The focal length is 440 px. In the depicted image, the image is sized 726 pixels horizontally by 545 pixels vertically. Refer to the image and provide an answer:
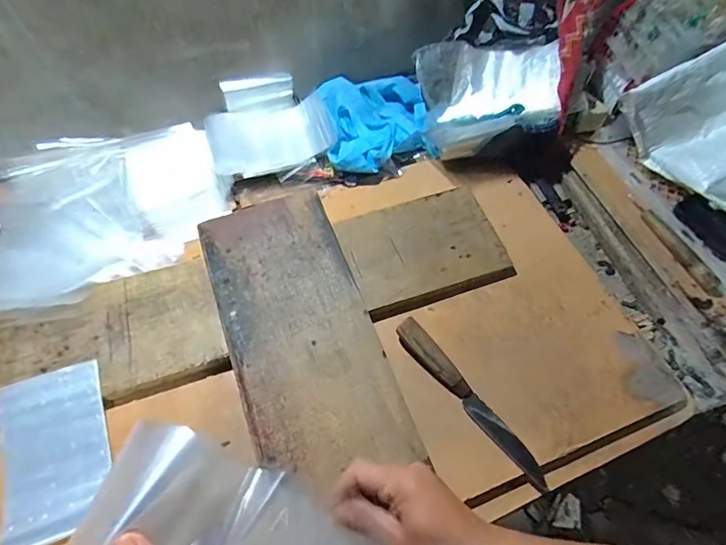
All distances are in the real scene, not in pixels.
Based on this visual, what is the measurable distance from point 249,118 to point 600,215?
60.8 centimetres

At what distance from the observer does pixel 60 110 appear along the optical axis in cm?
66.7

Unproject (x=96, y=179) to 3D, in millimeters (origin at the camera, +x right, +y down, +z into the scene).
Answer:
(-439, -152, 730)

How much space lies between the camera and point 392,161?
0.761m

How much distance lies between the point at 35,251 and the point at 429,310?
57.0 centimetres

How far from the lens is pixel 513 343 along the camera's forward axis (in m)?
0.610

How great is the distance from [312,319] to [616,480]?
1.131 m

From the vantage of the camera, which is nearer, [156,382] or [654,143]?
[156,382]

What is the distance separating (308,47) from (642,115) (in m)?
0.527

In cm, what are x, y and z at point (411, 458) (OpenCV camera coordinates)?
(5.5, 21.1, 50.3)

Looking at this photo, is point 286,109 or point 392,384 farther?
point 286,109

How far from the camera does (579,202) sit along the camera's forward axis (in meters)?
0.757

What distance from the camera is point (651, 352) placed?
61.4 cm

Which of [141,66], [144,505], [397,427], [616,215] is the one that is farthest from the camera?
[616,215]

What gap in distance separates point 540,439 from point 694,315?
0.974 ft

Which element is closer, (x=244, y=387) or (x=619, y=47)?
(x=244, y=387)

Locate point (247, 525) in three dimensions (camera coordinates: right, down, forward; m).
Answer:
(-0.086, 0.188, 0.330)

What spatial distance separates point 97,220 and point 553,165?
0.738m

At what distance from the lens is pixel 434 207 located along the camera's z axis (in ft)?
2.284

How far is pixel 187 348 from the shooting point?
0.575 metres

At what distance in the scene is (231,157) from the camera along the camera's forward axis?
0.717 meters

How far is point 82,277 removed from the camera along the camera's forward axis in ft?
2.065

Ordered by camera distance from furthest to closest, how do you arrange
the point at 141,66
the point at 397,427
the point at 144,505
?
the point at 141,66
the point at 397,427
the point at 144,505
